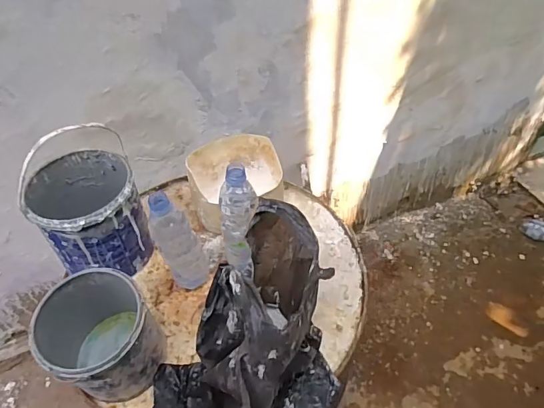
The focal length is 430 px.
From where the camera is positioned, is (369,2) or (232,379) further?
(369,2)

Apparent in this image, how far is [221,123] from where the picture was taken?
4.407ft

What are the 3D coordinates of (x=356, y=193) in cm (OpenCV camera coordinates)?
(36.8, -4.5, 186.6)

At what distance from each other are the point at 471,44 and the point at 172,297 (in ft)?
4.464

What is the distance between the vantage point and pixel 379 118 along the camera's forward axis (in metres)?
1.606

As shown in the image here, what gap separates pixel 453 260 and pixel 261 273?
1551 millimetres

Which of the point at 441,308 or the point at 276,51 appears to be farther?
the point at 441,308

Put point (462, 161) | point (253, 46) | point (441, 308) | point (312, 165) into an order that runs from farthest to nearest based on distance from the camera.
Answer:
1. point (462, 161)
2. point (441, 308)
3. point (312, 165)
4. point (253, 46)

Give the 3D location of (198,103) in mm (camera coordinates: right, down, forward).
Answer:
(-216, -295, 1255)

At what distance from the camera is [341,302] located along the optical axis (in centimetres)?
79.4

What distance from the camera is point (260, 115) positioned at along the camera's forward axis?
136.9cm

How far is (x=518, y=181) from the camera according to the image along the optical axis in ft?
7.648

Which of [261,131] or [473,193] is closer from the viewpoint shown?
[261,131]

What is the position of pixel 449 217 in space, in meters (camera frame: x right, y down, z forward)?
(0.905, 0.070, 2.177)

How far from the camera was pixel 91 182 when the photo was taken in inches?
34.13

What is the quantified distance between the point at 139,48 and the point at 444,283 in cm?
158.5

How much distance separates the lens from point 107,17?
0.998 metres

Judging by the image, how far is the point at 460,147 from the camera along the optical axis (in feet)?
6.505

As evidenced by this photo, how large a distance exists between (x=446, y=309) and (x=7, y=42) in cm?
177.9

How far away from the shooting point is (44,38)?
0.973m

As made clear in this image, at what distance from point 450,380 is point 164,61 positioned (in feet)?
4.896

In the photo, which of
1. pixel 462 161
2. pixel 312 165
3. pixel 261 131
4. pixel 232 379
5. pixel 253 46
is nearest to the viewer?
pixel 232 379

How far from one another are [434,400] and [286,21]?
139.1cm
